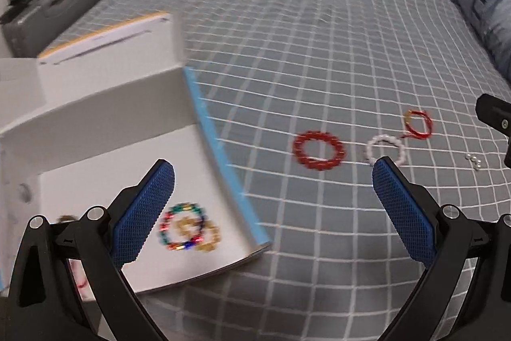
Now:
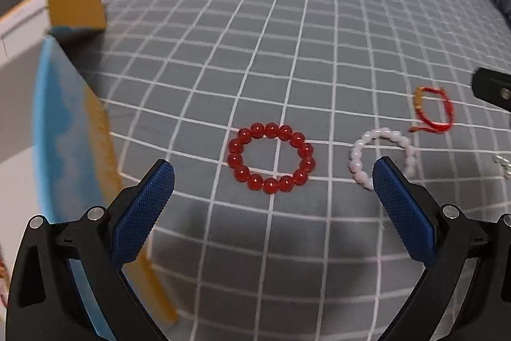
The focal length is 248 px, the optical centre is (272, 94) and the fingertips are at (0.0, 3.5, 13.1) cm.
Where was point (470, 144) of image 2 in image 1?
[446, 146]
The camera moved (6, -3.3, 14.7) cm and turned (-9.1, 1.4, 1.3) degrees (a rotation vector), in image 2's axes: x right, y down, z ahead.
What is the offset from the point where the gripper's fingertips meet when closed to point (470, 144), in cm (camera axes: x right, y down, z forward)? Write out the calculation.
Match in image 1: (446, 146)
Lens distortion: large, but it mostly cancels out here
With the camera's turn undone = (446, 146) rotated by (9.1, -1.4, -1.3) degrees = (435, 102)
Parallax in y = 102 - 144 = -42 px
Pixels from centre = 102 - 94 = 8 px
Depth = (focal length * move down - pixels from centre * move ahead) / parallax = (248 * (-3.3) - 8 * 14.7) / (-42) = (-818.4 - 117.6) / (-42) = -936 / (-42) = 22.3 cm
Right of the camera ~ 23.9 cm
Down from the camera ~ 6.0 cm
Offset = (right, down, depth) - fingertips = (23.9, 6.0, 22.3) - (0.0, 3.5, 13.1) = (23.9, 2.5, 9.2) cm
Between the fingers? no
